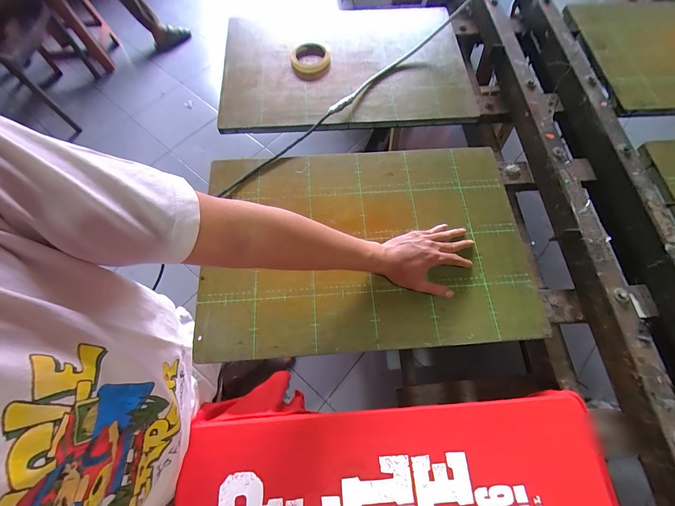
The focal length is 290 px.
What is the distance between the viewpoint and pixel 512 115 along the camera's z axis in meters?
0.673

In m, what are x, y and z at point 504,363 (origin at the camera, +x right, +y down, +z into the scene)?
(0.664, 0.439, 1.154)

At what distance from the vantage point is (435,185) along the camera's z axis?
586mm

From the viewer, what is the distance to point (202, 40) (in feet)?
6.536

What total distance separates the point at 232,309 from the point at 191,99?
1816mm

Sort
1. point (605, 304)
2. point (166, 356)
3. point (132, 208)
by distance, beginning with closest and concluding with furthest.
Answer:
1. point (132, 208)
2. point (166, 356)
3. point (605, 304)

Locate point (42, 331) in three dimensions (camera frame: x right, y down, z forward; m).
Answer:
(-0.187, 0.050, 0.184)

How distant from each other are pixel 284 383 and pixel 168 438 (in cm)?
28.6

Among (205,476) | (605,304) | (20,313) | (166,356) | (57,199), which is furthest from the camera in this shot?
(605,304)

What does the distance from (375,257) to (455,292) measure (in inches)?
6.41

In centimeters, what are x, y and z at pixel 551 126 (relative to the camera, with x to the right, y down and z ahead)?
(43.6, -25.7, 58.9)

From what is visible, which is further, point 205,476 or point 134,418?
point 205,476

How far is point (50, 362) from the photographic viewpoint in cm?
18.5

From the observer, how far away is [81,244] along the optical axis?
0.215 m

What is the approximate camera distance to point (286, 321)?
48.7cm

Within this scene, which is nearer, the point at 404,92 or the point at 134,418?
the point at 134,418

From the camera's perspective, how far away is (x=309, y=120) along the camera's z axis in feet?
2.128

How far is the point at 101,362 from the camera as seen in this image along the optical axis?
0.227 meters

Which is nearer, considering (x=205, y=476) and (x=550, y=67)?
(x=205, y=476)

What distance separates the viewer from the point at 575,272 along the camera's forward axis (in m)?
0.528

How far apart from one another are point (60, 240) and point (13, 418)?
0.111m

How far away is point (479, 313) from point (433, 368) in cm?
89.9

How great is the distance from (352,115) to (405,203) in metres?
0.252
